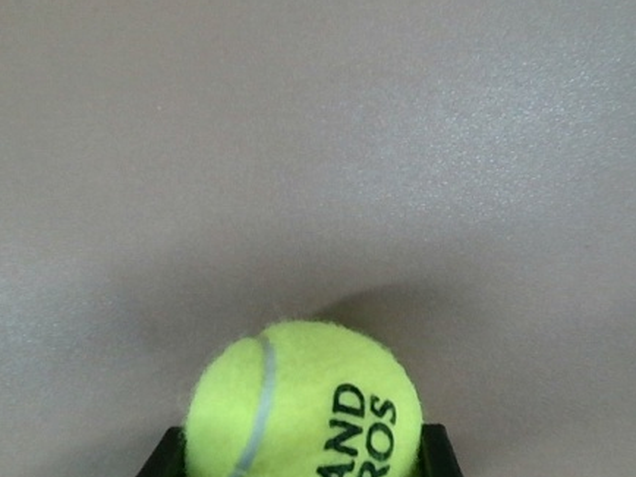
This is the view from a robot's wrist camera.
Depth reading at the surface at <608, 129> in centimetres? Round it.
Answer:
17 centimetres
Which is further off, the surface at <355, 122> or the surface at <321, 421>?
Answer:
The surface at <355, 122>
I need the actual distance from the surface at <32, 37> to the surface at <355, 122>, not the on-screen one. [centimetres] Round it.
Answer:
11 centimetres
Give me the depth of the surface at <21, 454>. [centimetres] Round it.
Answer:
20 centimetres
